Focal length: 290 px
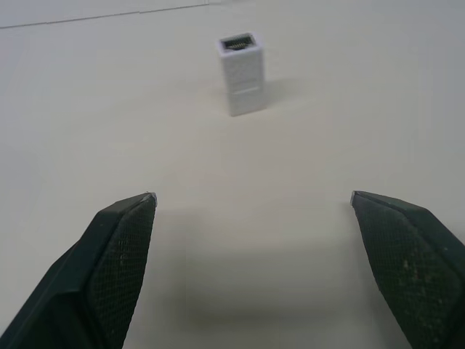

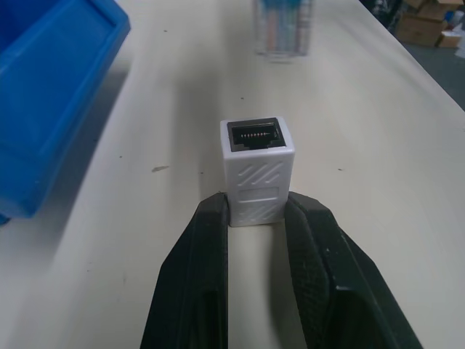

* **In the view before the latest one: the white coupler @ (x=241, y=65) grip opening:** 0.7 inches.
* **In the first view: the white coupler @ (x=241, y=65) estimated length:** 1.4 inches.
